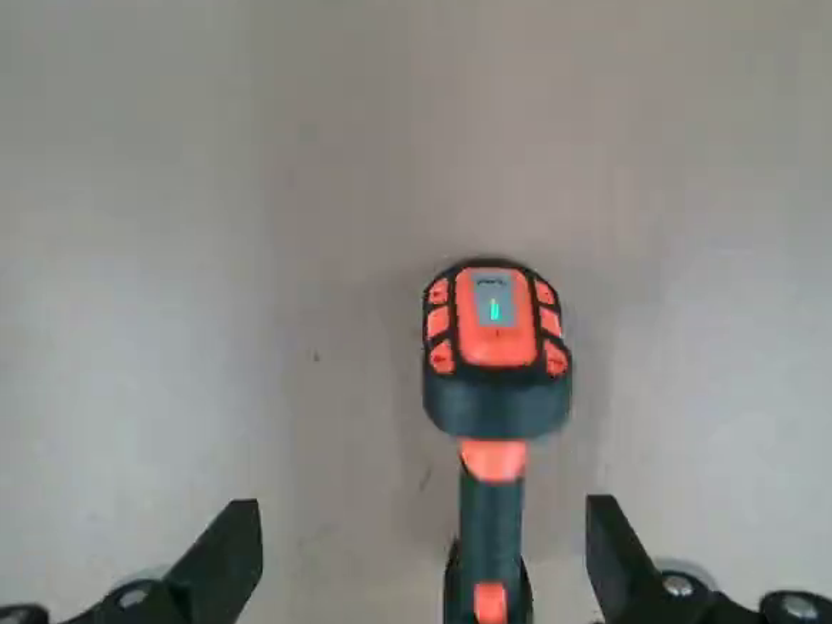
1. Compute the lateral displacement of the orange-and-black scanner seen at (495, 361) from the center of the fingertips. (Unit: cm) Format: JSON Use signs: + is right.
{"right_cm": 2.5}
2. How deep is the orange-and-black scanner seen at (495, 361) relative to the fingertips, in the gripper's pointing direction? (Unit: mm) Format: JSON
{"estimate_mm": 92}
